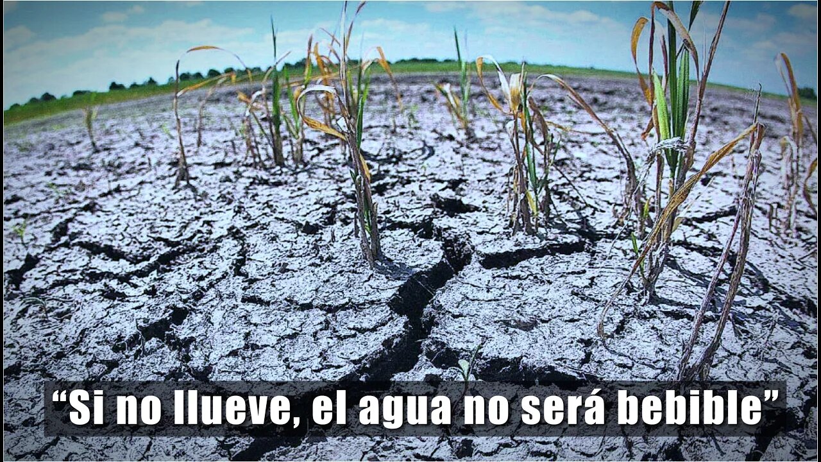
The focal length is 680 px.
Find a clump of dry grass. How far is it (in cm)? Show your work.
Pixel: (736, 269)
Edge pixels: (694, 378), (759, 92)
Apparent size = sqrt((759 - 694)**2 + (378 - 92)**2) = 293 px
Actual size ~ 30.6 cm
Distance = focal length * actual size / apparent size = 680 * 30.6 / 293 = 71.0 cm
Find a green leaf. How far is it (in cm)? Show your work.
Pixel: (661, 108)
Edge pixels: (654, 72), (666, 139)
Apparent size = sqrt((666 - 654)**2 + (139 - 72)**2) = 68 px
Actual size ~ 8.8 cm
Distance = focal length * actual size / apparent size = 680 * 8.8 / 68 = 88.0 cm
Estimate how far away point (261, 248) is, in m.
1.109
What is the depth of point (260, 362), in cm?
88.3
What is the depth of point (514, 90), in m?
0.995
